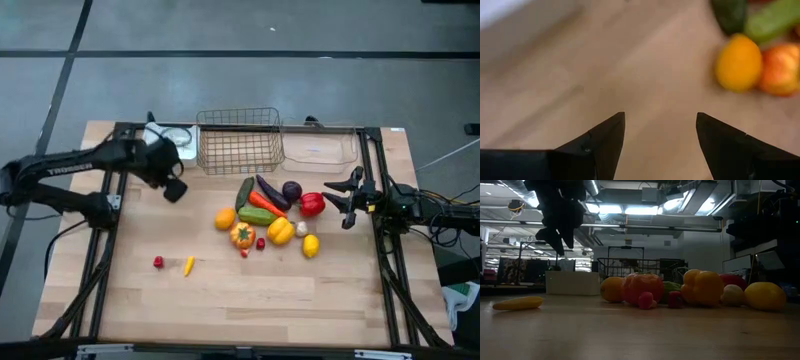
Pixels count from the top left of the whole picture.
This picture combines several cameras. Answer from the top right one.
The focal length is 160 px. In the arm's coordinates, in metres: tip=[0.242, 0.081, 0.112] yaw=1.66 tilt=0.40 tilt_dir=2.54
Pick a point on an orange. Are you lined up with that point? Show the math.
Orange: pixel (738, 63)
Where the gripper would land: (626, 101)
Error right in the image ~ 0.159 m
Error up in the image ~ 0.054 m
Image right, in the arm's axes = (cos(yaw), sin(yaw)) = (cos(1.66), sin(1.66)) = (-0.089, 0.996)
Image up, in the arm's axes = (-sin(yaw), cos(yaw)) = (-0.996, -0.089)
Move = error right * image right + error up * image up = 0.159 * (-0.089, 0.996) + 0.054 * (-0.996, -0.089) = (-0.068, 0.154) m
Goal = tip + move = (0.242, 0.081) + (-0.068, 0.154) = (0.174, 0.235) m
Length of the move = sqrt((-0.068)**2 + 0.154**2) = 0.168 m
Lined up (within 0.02 m)? 0.168 >= 0.02, so no
